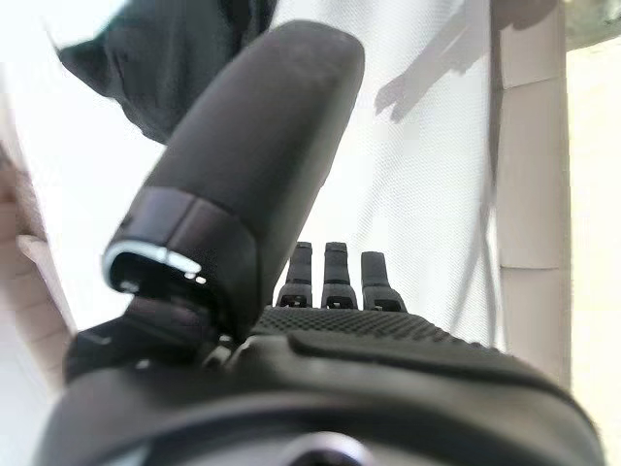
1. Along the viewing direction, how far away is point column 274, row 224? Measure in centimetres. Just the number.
5.8
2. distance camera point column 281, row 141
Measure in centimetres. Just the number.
6.1
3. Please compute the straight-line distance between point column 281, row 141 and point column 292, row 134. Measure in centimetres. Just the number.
0.4
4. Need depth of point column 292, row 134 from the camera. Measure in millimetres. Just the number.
62
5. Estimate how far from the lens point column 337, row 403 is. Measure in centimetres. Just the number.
4.4
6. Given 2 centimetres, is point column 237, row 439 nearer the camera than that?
no
